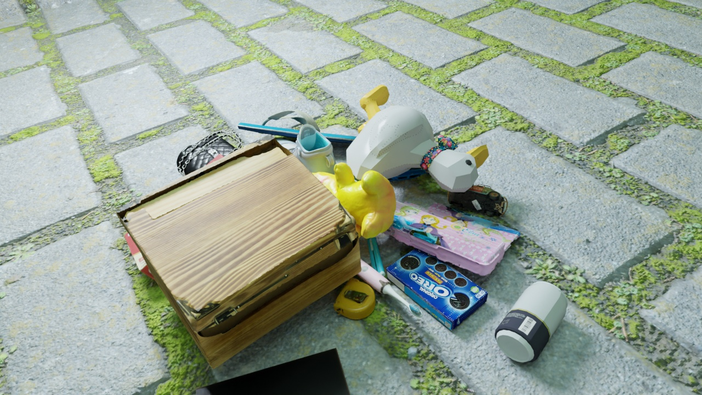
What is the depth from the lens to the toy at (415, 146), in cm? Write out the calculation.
Edge pixels: (360, 105), (477, 175)
True size across the line of sight ≈ 25.8 cm
Size in the image = √((477 - 360)² + (175 - 105)²) = 136 px
Focal length ≈ 500 px
Depth = focal length · true size / size in the image = 500 · 25.8 / 136 = 94.9 cm
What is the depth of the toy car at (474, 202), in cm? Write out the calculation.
Edge pixels: (448, 192), (507, 205)
True size across the line of sight ≈ 11.6 cm
Size in the image = √((507 - 448)² + (205 - 192)²) = 60 px
Depth = focal length · true size / size in the image = 500 · 11.6 / 60 = 96.7 cm
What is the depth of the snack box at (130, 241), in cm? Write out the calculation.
Edge pixels: (220, 154), (149, 277)
True size across the line of sight ≈ 26.0 cm
Size in the image = √((220 - 149)² + (277 - 154)²) = 142 px
Depth = focal length · true size / size in the image = 500 · 26.0 / 142 = 91.5 cm
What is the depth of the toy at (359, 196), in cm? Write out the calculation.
Edge pixels: (336, 163), (386, 230)
True size across the line of sight ≈ 14.7 cm
Size in the image = √((386 - 336)² + (230 - 163)²) = 84 px
Depth = focal length · true size / size in the image = 500 · 14.7 / 84 = 87.5 cm
